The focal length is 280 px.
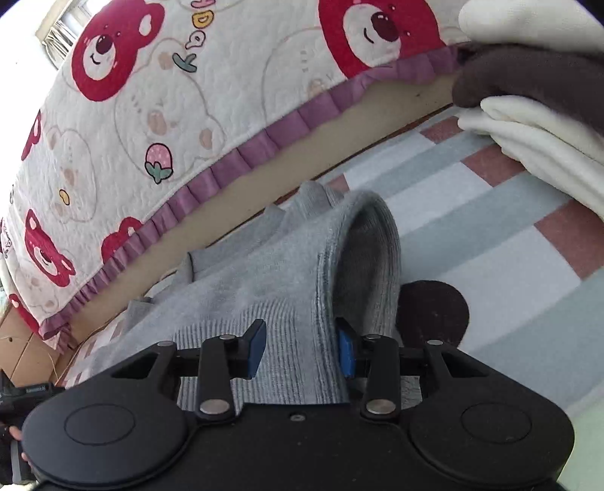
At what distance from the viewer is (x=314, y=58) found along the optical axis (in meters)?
0.333

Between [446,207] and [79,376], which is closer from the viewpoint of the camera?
[446,207]

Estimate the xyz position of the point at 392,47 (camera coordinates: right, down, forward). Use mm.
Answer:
(136, -305, 297)

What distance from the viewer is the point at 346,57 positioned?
0.324 m

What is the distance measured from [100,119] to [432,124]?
572mm

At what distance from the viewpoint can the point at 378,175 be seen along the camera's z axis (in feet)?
1.139

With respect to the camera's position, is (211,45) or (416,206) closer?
(416,206)

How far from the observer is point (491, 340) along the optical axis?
0.136 meters

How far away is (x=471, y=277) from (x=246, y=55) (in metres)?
0.408

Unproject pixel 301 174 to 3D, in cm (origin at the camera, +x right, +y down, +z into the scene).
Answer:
(0.7, -14.7, 45.6)

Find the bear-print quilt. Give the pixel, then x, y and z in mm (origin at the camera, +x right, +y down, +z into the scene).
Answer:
[170,113], at (-209, -246, 387)

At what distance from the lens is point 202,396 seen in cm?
6.1

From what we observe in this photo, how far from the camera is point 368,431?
50 mm

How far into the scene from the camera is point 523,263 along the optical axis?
150mm

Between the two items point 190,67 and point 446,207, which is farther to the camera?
point 190,67

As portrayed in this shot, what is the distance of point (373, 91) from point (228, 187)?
292 millimetres

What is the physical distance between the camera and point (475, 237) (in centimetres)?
19.3

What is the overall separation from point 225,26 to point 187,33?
6.4 centimetres
